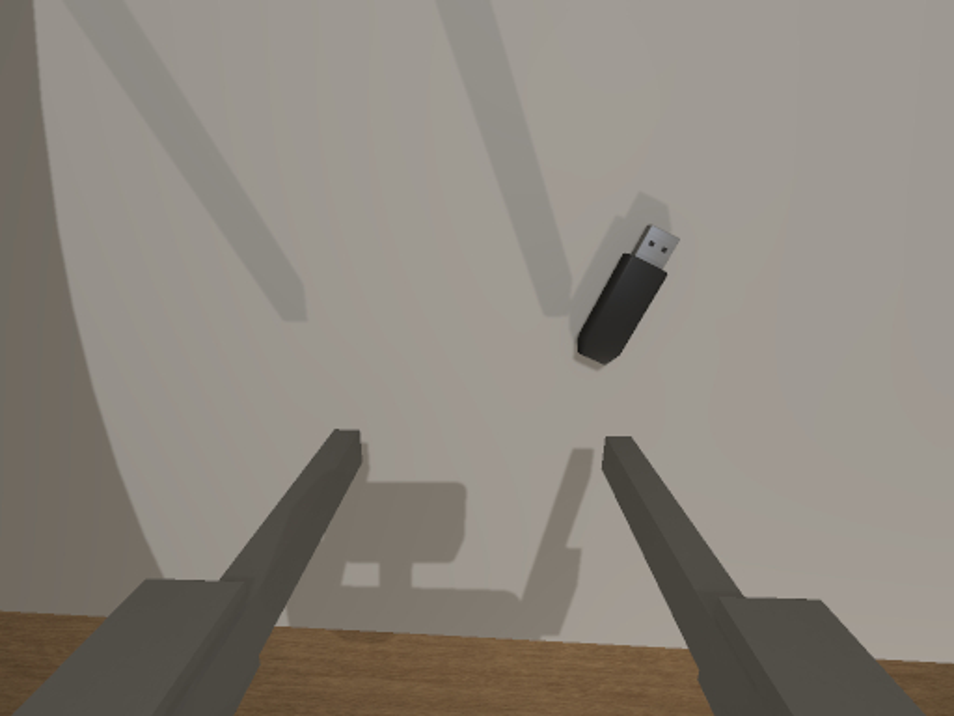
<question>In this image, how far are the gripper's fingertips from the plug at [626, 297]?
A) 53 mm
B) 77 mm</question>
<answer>B)</answer>
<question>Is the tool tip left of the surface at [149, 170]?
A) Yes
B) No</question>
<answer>B)</answer>
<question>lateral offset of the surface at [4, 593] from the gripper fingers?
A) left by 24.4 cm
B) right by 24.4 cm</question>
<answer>A)</answer>
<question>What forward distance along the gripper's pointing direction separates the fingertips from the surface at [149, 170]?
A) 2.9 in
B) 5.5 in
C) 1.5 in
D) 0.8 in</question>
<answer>D)</answer>
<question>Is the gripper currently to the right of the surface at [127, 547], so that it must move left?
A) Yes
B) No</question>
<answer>A)</answer>
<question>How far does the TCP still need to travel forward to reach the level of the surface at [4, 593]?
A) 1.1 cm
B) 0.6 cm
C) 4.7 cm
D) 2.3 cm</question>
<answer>D)</answer>
